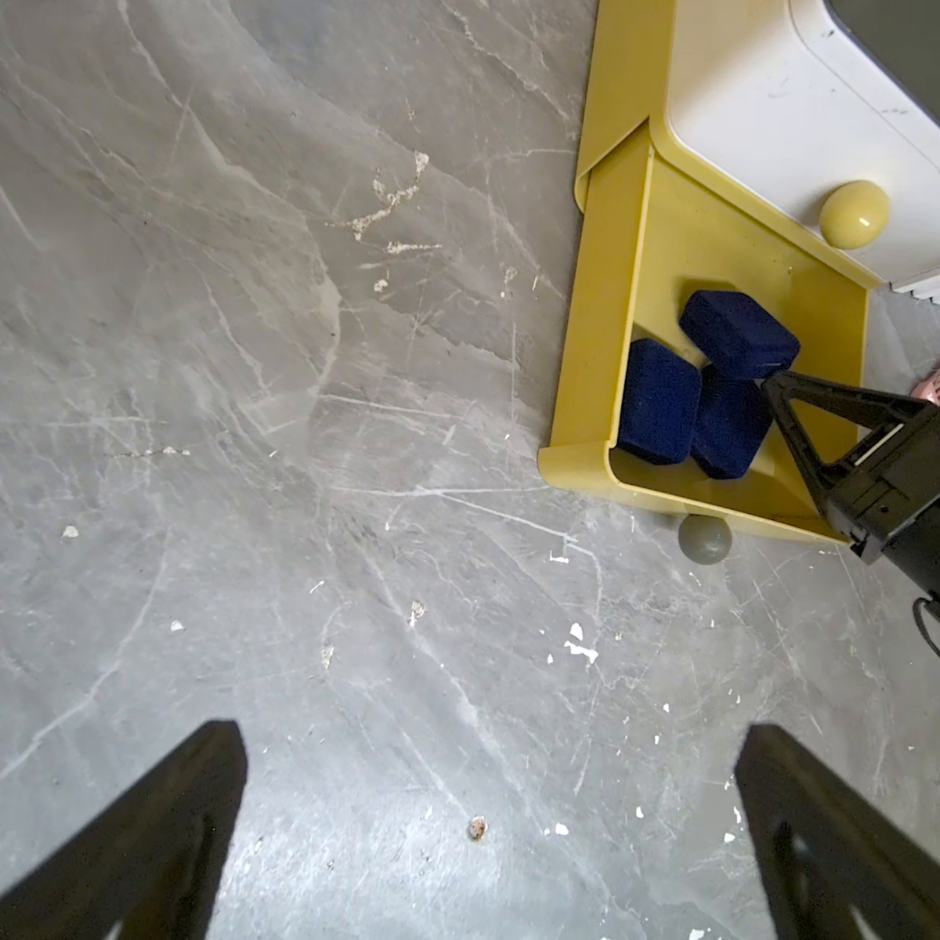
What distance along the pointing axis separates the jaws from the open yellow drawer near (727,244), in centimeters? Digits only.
32.3
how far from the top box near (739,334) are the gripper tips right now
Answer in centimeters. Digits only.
28.5
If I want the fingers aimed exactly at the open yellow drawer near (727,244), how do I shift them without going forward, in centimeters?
right 16.9, then up 4.6
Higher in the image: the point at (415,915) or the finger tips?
the finger tips
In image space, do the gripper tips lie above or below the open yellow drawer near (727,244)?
below
